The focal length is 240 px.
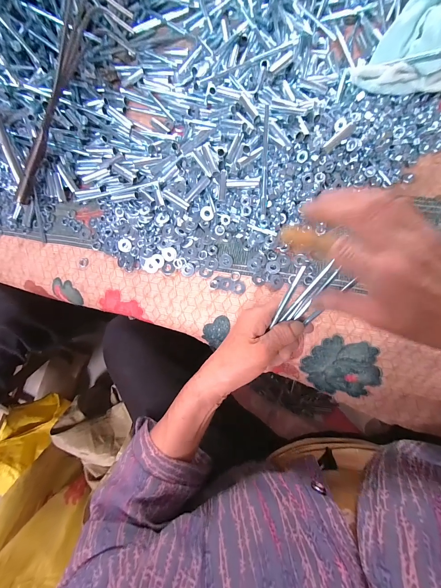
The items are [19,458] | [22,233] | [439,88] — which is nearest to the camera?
[439,88]

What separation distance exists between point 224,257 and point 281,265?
7.8 cm

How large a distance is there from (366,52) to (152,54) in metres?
0.335

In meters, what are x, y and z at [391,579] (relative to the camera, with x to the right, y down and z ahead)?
(0.114, 0.191, 0.163)

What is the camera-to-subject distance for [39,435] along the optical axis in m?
0.754

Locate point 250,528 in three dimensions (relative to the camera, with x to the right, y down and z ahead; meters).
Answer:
(0.027, 0.211, 0.220)

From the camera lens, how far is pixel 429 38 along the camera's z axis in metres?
0.275

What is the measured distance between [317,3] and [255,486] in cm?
65.1

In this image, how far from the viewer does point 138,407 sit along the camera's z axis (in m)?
0.348

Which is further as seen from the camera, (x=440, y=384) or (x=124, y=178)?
(x=124, y=178)

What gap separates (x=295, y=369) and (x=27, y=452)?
87.8 centimetres

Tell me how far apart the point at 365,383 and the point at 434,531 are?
137mm

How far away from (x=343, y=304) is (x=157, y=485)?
260 millimetres

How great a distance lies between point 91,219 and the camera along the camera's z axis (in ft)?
1.238

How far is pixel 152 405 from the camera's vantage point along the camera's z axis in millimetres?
353

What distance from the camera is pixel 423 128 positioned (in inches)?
12.46

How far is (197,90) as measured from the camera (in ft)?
1.226

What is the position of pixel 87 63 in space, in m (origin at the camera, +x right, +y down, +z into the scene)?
(-0.212, -0.367, 0.390)

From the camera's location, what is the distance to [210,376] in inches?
9.83

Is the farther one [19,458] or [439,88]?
[19,458]

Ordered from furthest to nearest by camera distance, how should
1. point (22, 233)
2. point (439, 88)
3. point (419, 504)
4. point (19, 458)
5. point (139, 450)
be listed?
point (19, 458), point (22, 233), point (439, 88), point (139, 450), point (419, 504)

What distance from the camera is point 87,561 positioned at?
0.725ft

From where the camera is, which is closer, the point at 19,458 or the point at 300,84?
the point at 300,84
